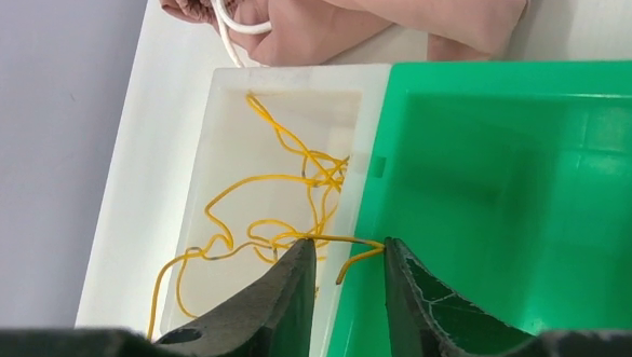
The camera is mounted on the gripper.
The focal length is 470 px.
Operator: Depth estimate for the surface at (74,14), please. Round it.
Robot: Looks like 55 centimeters.
